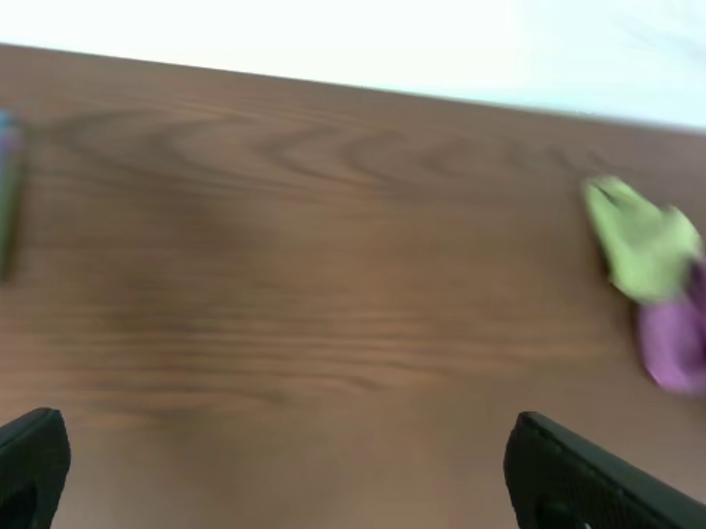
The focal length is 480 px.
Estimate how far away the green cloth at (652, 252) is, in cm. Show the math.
Real size ≈ 13.2 cm
Edge pixels: (591, 221), (689, 271)
Apparent size = √((689 − 591)² + (271 − 221)²) = 110 px
Distance = focal length × real size / apparent size = 480 × 13.2 / 110 = 57.6 cm
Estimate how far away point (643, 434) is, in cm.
50.5
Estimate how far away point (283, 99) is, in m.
0.53
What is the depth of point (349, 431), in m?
0.40
